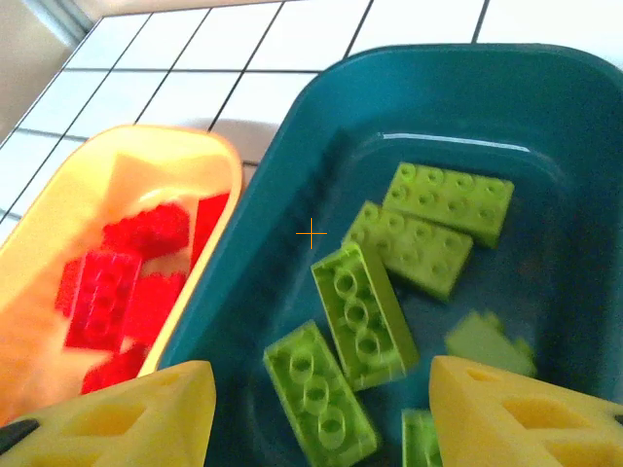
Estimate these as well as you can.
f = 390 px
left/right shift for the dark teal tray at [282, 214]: 0.8 inches left
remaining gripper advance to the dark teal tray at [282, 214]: 5.4 inches
